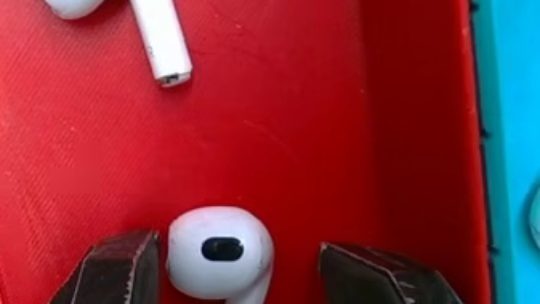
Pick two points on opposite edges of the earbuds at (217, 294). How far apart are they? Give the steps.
True size ≈ 1.4 cm
Edge pixels: (183, 294), (266, 294)
Size in the image = 266 - 183 = 83 px
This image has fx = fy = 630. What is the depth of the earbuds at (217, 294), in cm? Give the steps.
Depth = focal length * true size / size in the image = 630 * 1.4 / 83 = 10.6 cm
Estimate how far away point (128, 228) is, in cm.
10.7
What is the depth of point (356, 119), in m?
0.11
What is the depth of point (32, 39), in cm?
9.9
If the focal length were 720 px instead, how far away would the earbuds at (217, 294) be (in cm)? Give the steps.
Depth = focal length * true size / size in the image = 720 * 1.4 / 83 = 12.1 cm
